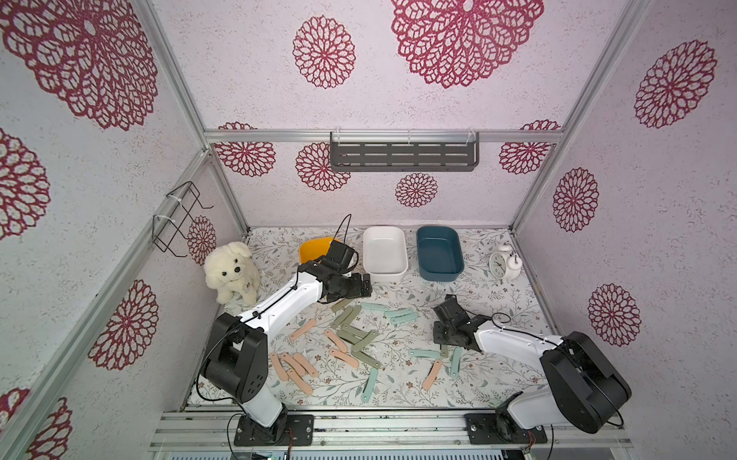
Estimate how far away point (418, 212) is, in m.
1.231
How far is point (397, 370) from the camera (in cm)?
85.9
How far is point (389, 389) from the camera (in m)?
0.826
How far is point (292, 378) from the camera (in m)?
0.841
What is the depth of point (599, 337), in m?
0.843
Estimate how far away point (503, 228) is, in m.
1.248
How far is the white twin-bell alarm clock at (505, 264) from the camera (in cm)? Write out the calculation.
Physical size ~ 11.7 cm
Endpoints: (493, 252), (517, 275)
Size in pixels = sqrt((517 - 493)**2 + (275 - 252)**2) = 33 px
Focal length ~ 290 px
Depth = focal length * physical size / size in pixels = 290 * 11.7 / 33 = 102.8 cm
